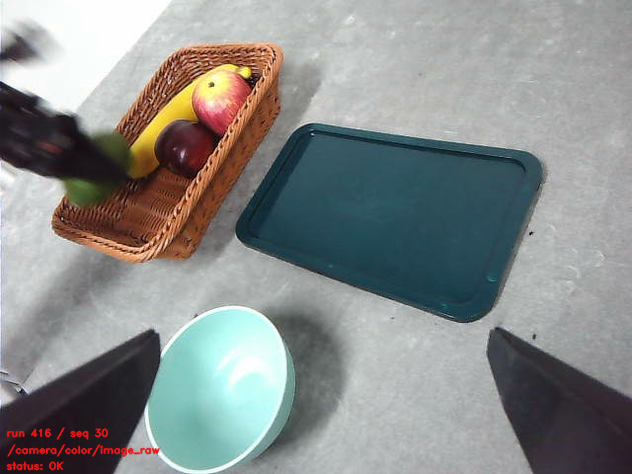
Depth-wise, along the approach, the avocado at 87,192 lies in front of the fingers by 32.2 cm.
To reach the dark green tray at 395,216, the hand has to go right.
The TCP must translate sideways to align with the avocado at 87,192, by 23.2 cm left.
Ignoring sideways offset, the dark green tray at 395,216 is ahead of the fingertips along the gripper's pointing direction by 28.1 cm.
